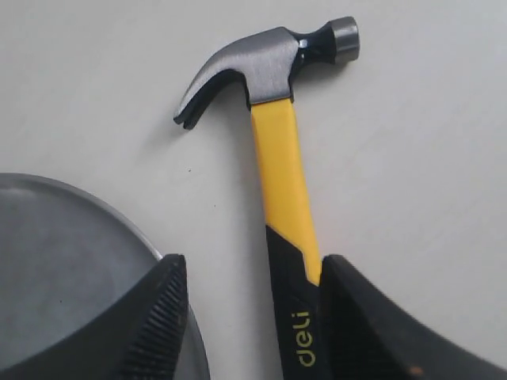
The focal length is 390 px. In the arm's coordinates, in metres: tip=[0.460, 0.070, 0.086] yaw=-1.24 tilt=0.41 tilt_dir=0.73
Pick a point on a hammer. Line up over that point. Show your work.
Hammer: pixel (284, 166)
Going straight down, the gripper lands at: (276, 237)
Gap right in the image ~ 0.004 m
Gap up in the image ~ 0.039 m
Image right, in the arm's axes = (cos(yaw), sin(yaw)) = (cos(-1.24), sin(-1.24)) = (0.325, -0.946)
Image up, in the arm's axes = (-sin(yaw), cos(yaw)) = (0.946, 0.325)
Move = gap right * image right + gap up * image up = 0.004 * (0.325, -0.946) + 0.039 * (0.946, 0.325) = (0.038, 0.009) m
Target = tip + move = (0.460, 0.070) + (0.038, 0.009) = (0.498, 0.079) m
Distance to move = sqrt(0.038**2 + 0.009**2) = 0.039 m
Lined up before moving (within 0.02 m)? 0.039 >= 0.02, so no
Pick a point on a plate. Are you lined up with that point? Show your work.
Plate: pixel (64, 262)
Going straight down, the gripper lands at: (276, 237)
Gap right in the image ~ -0.135 m
Gap up in the image ~ -0.023 m
Image right, in the arm's axes = (cos(yaw), sin(yaw)) = (cos(-1.24), sin(-1.24)) = (0.325, -0.946)
Image up, in the arm's axes = (-sin(yaw), cos(yaw)) = (0.946, 0.325)
Move = gap right * image right + gap up * image up = -0.135 * (0.325, -0.946) + (-0.023) * (0.946, 0.325) = (-0.066, 0.120) m
Target = tip + move = (0.460, 0.070) + (-0.066, 0.120) = (0.394, 0.190) m
Distance to move = sqrt((-0.066)**2 + 0.120**2) = 0.137 m
Lined up (within 0.02 m)? 0.137 >= 0.02, so no
